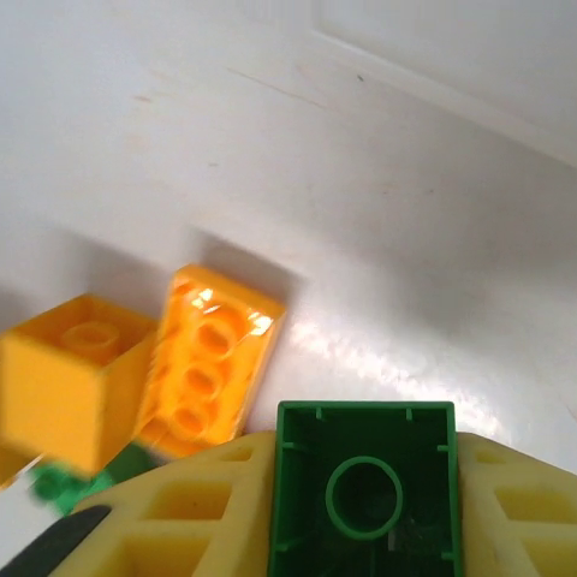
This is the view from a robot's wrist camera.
### If a laser dot intended for the green lego at (366,487) fell on the orange brick at (219,329), would the dot be off to the left or right of where it should be?
Left

### To bring the orange brick at (219,329) into the middle of the view after focusing on the green lego at (366,487), should I tell the operator to pan right or left?
Left

